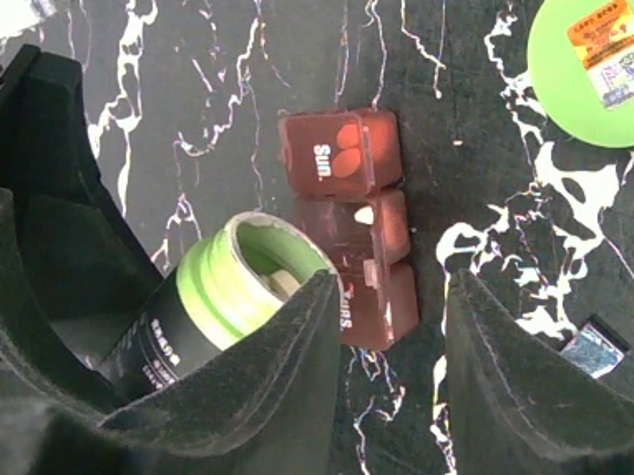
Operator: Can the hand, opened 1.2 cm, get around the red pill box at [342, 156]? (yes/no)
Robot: No
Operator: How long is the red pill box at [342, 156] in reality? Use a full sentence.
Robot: The longest measurement of the red pill box at [342, 156] is around 4.2 cm.
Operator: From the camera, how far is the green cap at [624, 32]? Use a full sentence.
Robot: From where the picture was taken, the green cap at [624, 32] is about 18.8 cm away.
